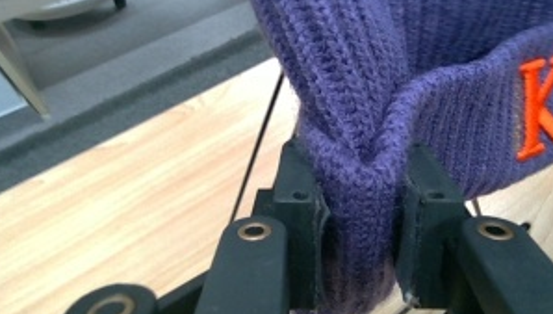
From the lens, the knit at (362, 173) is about 3.2 in away.
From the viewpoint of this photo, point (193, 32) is 60.9 in away.
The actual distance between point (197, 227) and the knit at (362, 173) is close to 12.1 in.
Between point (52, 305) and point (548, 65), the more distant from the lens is point (52, 305).
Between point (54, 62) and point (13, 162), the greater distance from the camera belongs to point (54, 62).
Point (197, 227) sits 14.6 in from the camera.
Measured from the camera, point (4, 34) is 57.9 in away.
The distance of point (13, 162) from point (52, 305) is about 43.6 in.
